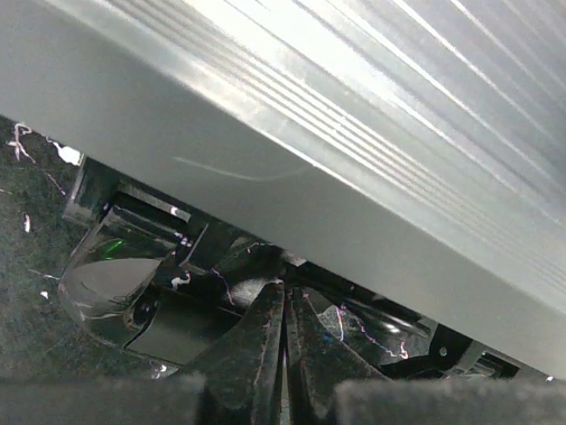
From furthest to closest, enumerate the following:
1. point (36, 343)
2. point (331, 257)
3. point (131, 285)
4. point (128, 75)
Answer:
1. point (36, 343)
2. point (131, 285)
3. point (331, 257)
4. point (128, 75)

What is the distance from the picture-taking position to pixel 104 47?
0.047 m

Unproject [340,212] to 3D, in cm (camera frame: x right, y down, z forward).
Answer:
(0.8, 0.0, 6.4)

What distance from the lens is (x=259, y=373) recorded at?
7.9cm

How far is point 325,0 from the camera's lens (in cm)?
5.4

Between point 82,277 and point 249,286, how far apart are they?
49 mm

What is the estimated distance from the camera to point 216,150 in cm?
5.6

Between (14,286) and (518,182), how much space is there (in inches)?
5.29

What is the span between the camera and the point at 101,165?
9.6 centimetres

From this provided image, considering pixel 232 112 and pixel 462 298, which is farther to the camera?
pixel 462 298

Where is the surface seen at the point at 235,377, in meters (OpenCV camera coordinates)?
(-0.008, 0.027, 0.077)

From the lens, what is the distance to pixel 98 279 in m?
0.118

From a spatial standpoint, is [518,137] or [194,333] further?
[194,333]

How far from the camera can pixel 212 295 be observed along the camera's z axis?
5.76 inches

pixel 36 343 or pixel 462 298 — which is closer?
pixel 462 298

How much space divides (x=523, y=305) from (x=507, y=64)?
4.0 centimetres

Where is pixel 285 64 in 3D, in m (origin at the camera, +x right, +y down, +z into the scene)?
(0.000, -0.016, 0.054)

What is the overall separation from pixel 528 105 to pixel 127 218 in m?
0.077

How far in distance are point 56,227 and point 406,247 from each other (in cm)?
11.0

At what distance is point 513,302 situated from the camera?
7.9 cm

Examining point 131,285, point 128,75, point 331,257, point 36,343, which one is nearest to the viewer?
point 128,75

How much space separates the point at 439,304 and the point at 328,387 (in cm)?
2.3

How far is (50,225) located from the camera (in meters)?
0.140
